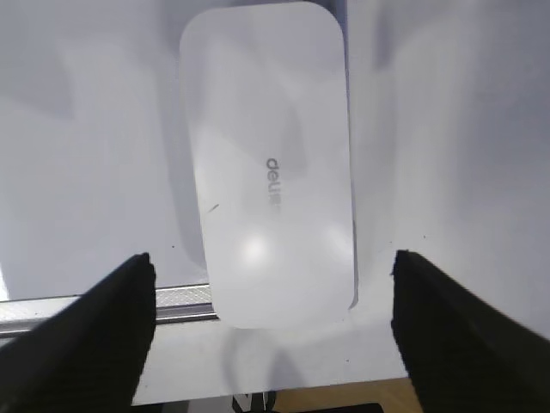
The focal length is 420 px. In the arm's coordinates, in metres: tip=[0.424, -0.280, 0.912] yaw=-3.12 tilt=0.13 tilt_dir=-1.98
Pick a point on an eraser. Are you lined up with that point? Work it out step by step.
Eraser: pixel (268, 164)
Where the gripper would land: (263, 213)
Error right in the image: about 0.001 m
Error up in the image: about 0.020 m
Image right, in the arm's axes = (cos(yaw), sin(yaw)) = (cos(-3.12), sin(-3.12)) = (-1.000, -0.022)
Image up, in the arm's axes = (-sin(yaw), cos(yaw)) = (0.022, -1.000)
Move = error right * image right + error up * image up = 0.001 * (-1.000, -0.022) + 0.020 * (0.022, -1.000) = (-0.001, -0.020) m
New position = tip + move = (0.424, -0.280) + (-0.001, -0.020) = (0.423, -0.300) m
Length of the move = sqrt((-0.001)^2 + (-0.020)^2) = 0.02002 m
Lined up (within 0.02 m)? 0.02002 >= 0.02, so no
